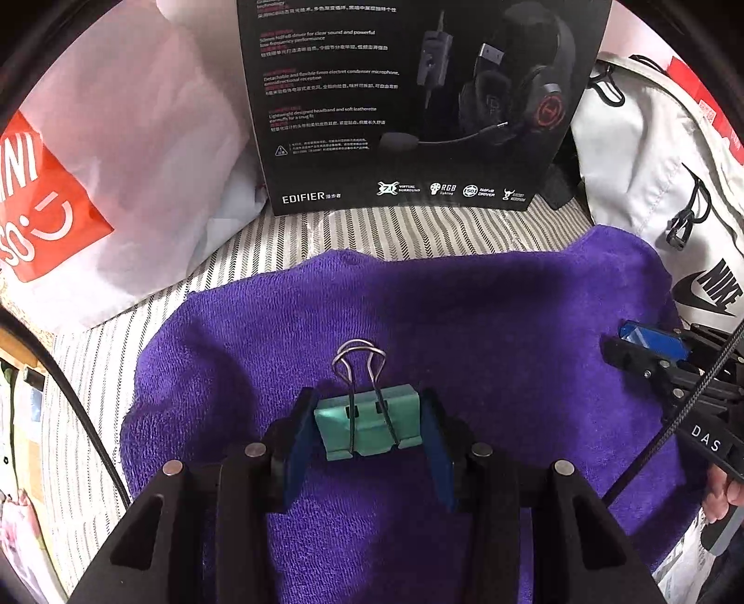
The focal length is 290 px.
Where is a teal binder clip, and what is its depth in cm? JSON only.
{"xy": [373, 422], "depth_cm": 10.8}
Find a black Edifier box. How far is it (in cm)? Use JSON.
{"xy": [378, 101], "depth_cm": 12.0}
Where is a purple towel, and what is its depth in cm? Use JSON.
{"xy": [502, 334], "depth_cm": 14.3}
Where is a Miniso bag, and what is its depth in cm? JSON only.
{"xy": [151, 214], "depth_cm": 9.9}
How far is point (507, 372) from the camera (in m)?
0.134
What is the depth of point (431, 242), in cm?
18.2
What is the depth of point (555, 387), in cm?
13.1
